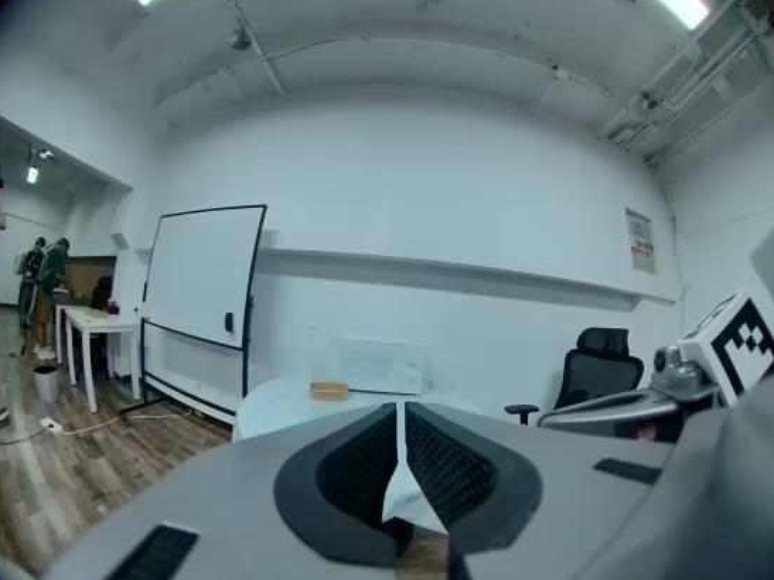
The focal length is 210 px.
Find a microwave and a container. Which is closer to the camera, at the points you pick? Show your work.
Microwave: pixel (377, 362), depth ≈ 97.4 cm
Container: pixel (328, 389), depth ≈ 85.7 cm
Compare the depths: 85.7 < 97.4
Answer: container
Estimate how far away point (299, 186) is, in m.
1.319
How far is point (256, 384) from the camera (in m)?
1.369
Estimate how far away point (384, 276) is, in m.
1.409
